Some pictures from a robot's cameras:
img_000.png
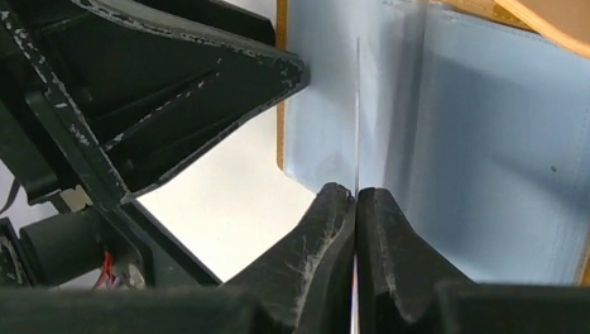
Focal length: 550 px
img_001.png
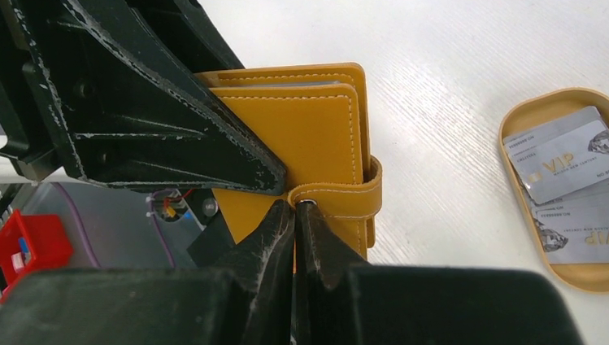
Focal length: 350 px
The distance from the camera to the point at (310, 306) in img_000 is 76 mm.
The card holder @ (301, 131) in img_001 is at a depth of 127 mm.
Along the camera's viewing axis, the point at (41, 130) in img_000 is 181 mm out.
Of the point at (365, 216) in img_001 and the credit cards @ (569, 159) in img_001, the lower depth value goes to the point at (365, 216) in img_001.
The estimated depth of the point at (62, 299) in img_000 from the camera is 36 mm.
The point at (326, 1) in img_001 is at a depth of 499 mm.
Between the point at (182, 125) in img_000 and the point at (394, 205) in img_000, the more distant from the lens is the point at (182, 125) in img_000.
